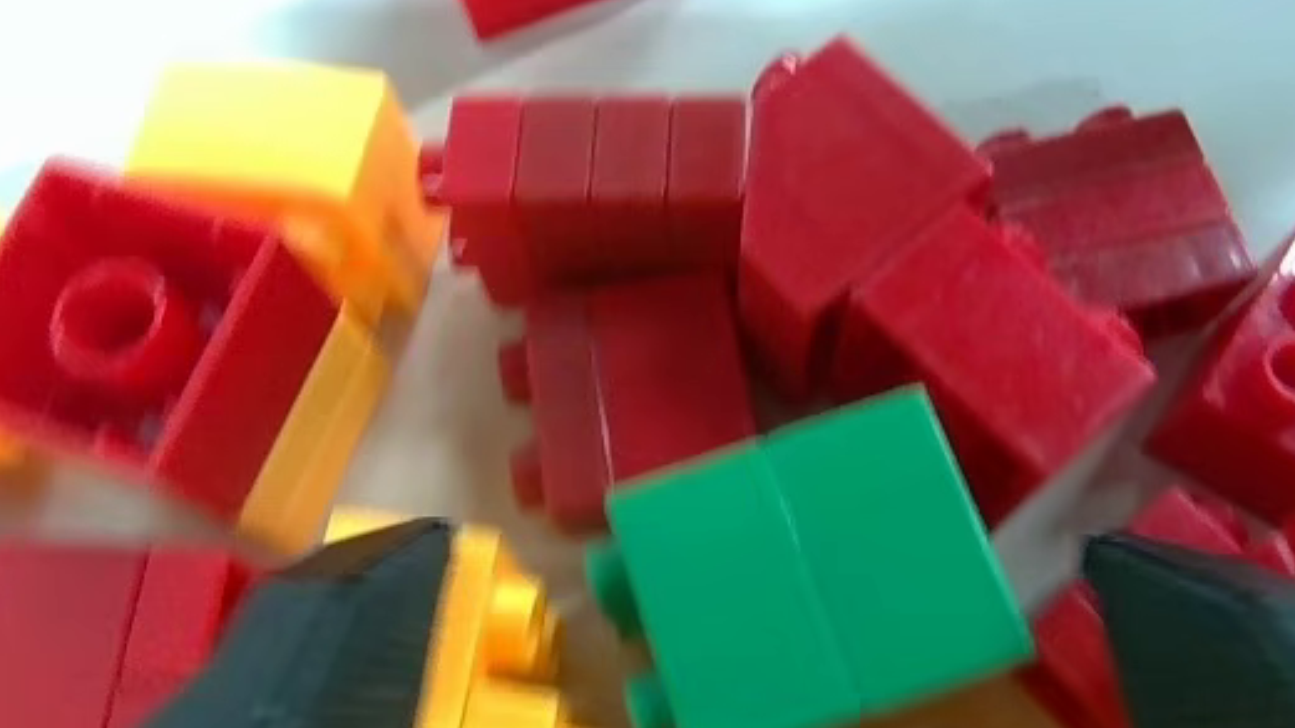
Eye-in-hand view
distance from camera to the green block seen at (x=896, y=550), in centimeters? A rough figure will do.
Approx. 10cm
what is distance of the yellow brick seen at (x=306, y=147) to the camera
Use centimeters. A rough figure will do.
Approx. 12cm
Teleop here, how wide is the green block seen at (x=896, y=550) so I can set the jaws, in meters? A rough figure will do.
Approx. 0.02m
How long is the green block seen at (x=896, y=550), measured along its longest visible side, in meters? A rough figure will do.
Approx. 0.03m
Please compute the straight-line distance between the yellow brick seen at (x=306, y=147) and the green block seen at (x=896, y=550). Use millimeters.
Approx. 86mm
